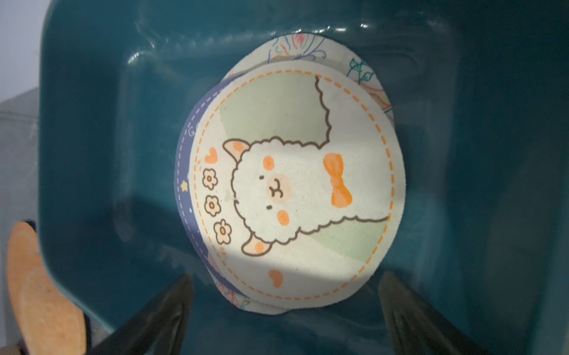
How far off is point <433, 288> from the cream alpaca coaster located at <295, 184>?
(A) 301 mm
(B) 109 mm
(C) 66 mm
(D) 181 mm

(B) 109 mm

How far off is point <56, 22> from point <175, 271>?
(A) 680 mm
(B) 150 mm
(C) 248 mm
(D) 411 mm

(C) 248 mm

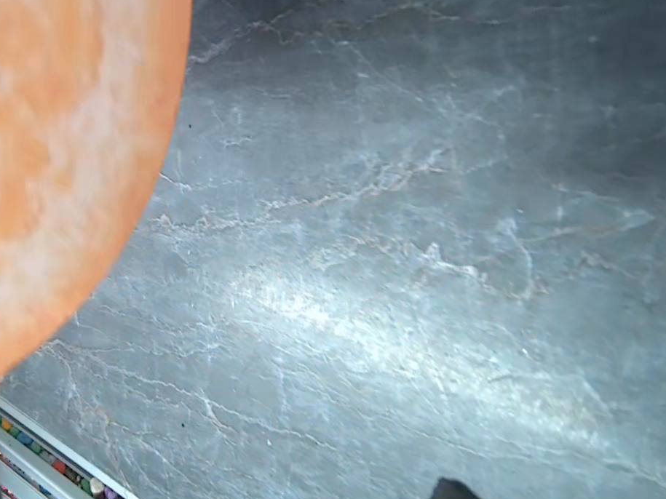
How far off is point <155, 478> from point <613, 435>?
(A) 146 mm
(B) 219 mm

(B) 219 mm

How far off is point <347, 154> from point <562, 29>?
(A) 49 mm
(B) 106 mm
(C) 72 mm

(C) 72 mm

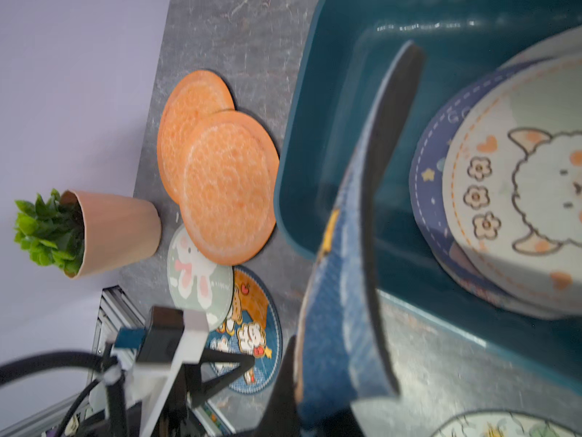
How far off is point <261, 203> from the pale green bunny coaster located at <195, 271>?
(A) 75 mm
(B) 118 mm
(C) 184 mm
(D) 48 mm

(C) 184 mm

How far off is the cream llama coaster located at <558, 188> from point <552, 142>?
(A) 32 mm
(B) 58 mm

(A) 32 mm

